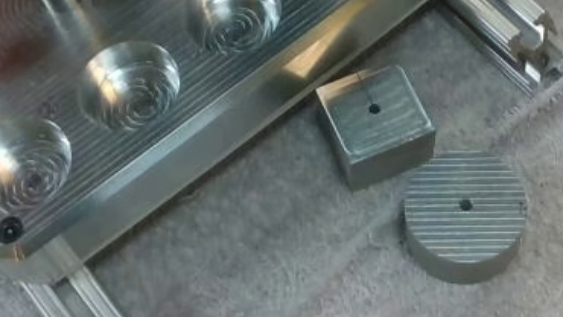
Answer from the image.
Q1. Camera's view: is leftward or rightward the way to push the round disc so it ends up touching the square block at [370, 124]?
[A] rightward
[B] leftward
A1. [B] leftward

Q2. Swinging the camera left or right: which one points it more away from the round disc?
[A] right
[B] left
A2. [B] left

